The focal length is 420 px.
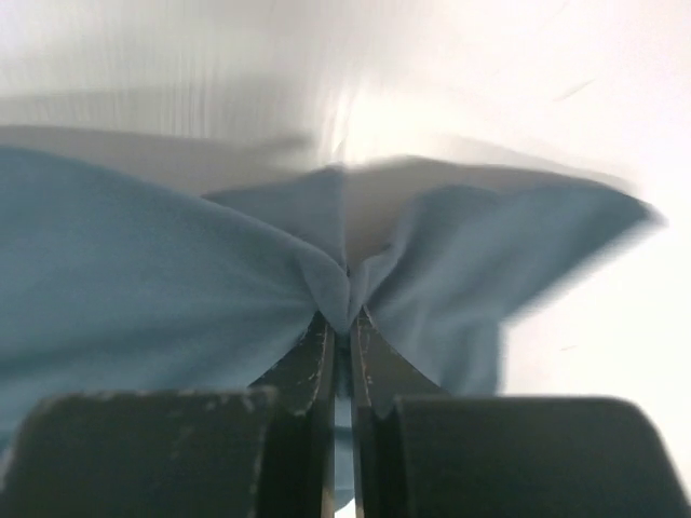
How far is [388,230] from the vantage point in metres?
0.248

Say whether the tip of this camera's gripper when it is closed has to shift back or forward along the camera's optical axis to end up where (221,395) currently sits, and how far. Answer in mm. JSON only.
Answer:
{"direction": "back", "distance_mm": 115}

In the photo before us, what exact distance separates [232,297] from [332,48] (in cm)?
13.3

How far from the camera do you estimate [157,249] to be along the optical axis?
20.3 cm

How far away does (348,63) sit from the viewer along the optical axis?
21.1 cm

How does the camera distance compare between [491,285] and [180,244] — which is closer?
[180,244]

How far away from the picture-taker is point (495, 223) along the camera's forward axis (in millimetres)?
236

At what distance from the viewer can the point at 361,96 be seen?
0.218 meters

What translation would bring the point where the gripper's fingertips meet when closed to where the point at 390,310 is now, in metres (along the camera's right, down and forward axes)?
(0.025, 0.007, 0.076)

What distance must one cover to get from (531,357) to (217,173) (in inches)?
9.75

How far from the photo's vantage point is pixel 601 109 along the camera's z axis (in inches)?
9.59

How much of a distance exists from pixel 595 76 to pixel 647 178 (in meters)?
0.079

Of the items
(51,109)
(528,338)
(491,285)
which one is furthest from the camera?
(528,338)

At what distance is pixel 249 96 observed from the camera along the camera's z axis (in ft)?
0.686

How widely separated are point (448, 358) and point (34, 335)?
9.13 inches

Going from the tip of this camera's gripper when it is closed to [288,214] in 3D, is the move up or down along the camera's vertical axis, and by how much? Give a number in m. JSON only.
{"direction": "up", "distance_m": 0.044}

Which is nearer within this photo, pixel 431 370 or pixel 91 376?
pixel 91 376

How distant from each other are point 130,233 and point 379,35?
0.513 feet

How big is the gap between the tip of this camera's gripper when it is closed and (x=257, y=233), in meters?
0.067

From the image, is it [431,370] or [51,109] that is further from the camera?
[431,370]

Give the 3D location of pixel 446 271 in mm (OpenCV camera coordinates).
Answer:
(56, 4, 235)

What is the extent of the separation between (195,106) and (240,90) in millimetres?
23

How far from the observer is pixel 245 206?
8.62 inches

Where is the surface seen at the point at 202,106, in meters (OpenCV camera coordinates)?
(-0.071, -0.078, 0.207)

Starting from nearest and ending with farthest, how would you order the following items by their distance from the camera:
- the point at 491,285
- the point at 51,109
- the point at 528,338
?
the point at 51,109 → the point at 491,285 → the point at 528,338

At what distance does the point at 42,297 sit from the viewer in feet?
0.687

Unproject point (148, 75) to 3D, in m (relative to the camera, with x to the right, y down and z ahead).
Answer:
(-0.094, -0.090, 0.198)
